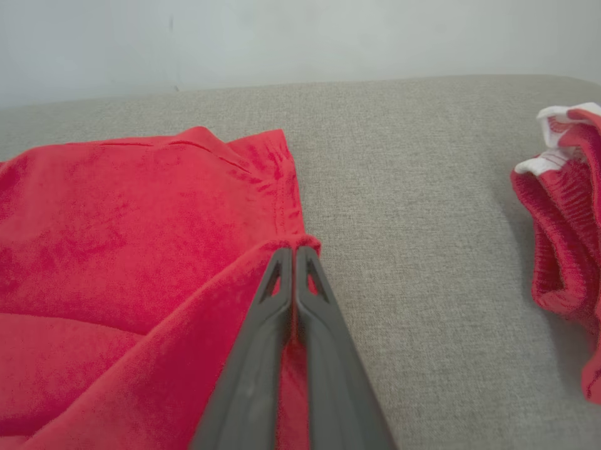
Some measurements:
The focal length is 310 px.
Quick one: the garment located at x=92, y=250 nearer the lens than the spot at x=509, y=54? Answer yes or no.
yes

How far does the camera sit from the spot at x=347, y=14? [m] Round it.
Maybe 0.39 meters.

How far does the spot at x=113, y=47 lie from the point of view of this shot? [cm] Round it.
Roughly 42 centimeters.

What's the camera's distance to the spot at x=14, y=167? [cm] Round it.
Its depth is about 18 centimeters.

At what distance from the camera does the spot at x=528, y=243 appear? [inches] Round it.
Somewhere near 7 inches.

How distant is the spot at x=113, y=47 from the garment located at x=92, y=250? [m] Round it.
The distance is about 0.37 meters.

